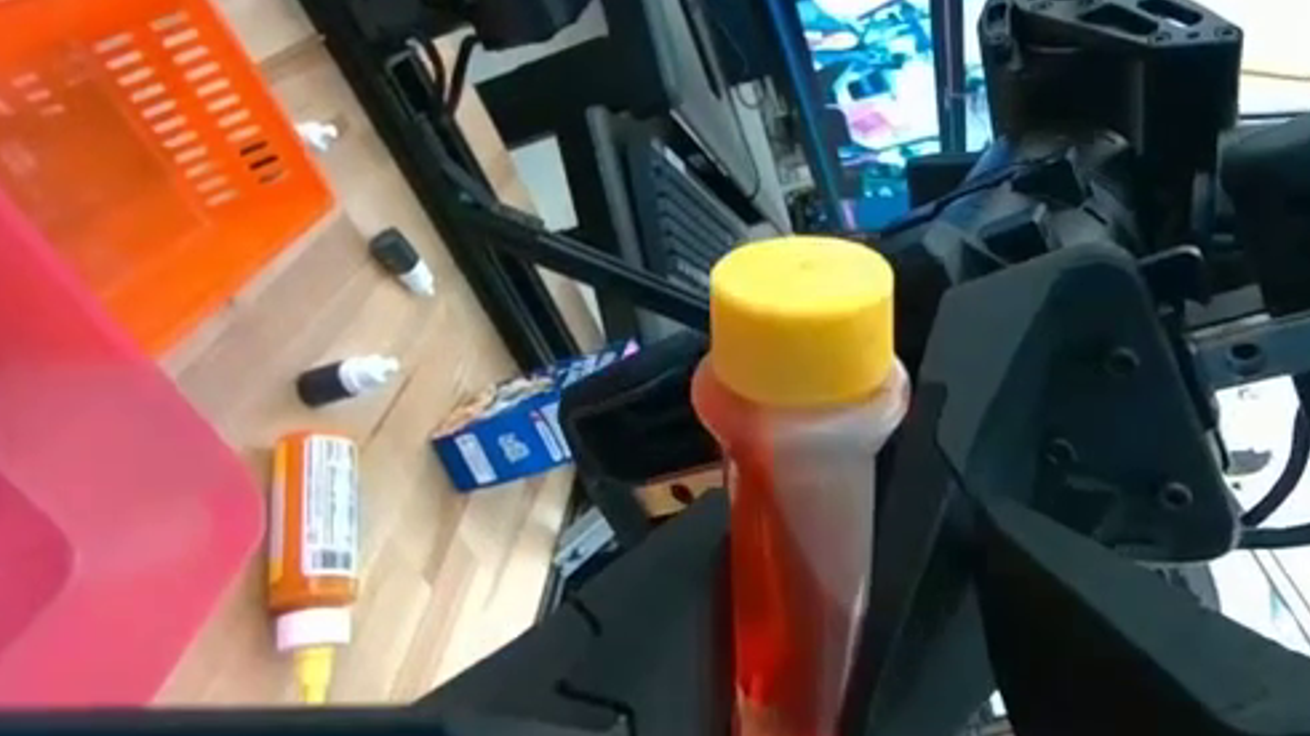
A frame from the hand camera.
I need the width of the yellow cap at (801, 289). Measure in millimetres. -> 17mm
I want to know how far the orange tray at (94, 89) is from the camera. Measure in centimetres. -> 35.1cm
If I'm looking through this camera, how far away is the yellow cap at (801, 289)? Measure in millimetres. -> 83mm
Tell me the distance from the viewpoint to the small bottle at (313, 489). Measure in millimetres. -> 376mm
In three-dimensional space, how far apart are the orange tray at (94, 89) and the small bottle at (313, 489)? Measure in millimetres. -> 186mm
